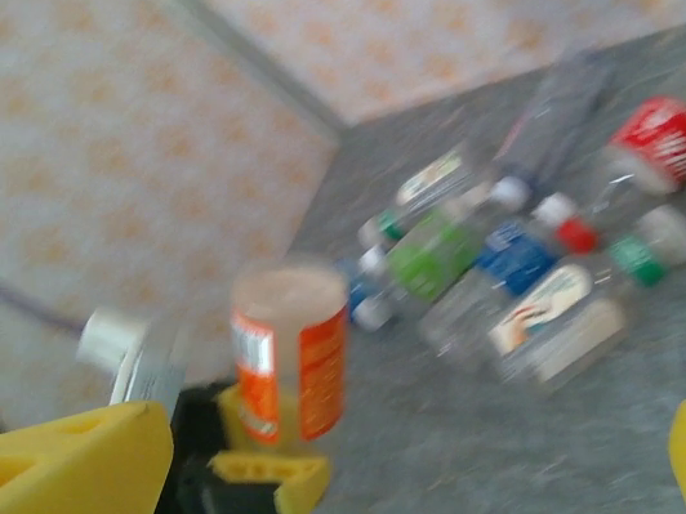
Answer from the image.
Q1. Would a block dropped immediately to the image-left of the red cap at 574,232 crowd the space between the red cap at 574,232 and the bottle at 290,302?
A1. yes

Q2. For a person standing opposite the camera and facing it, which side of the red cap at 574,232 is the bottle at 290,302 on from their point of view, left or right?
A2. right

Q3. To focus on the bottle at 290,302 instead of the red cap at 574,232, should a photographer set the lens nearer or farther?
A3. nearer

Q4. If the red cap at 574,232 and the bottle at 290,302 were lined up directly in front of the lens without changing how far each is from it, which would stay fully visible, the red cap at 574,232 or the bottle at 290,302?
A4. the bottle

